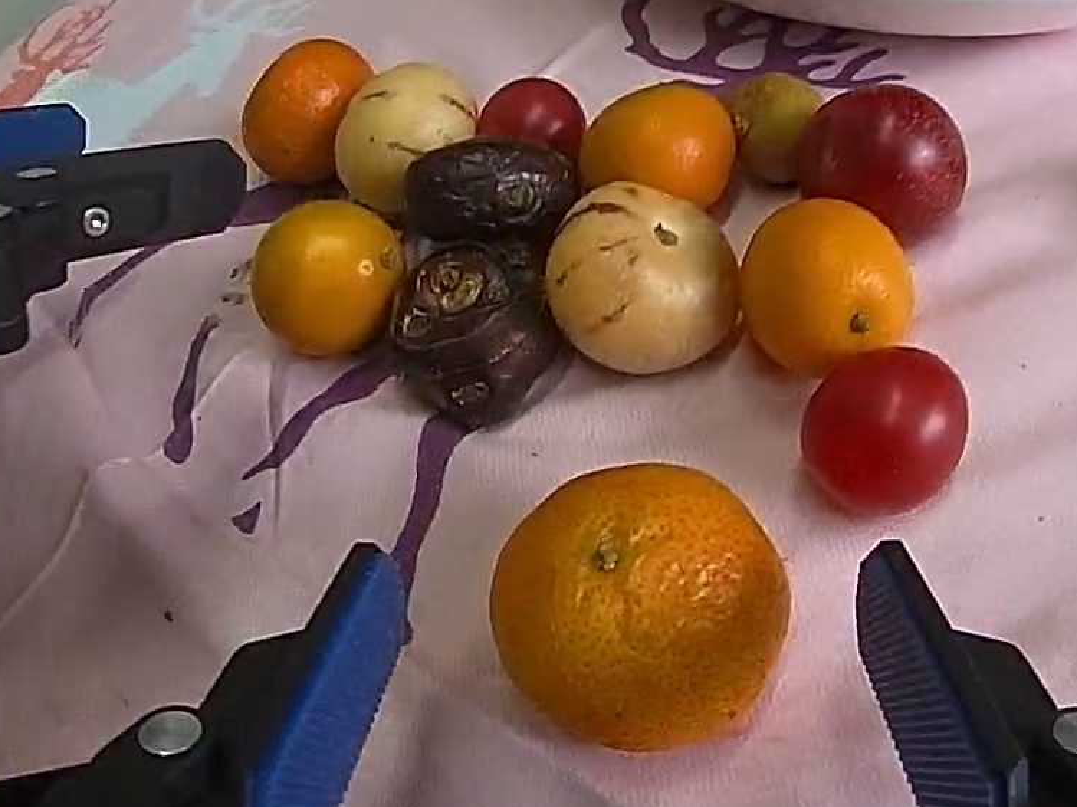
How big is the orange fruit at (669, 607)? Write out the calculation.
Real size ≈ 4.4 cm
Endpoints: (491, 607), (788, 607)
Size in the image = 788 - 491 = 297 px
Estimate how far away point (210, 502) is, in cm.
18.8
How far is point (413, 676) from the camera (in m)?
0.15
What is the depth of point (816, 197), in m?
0.17
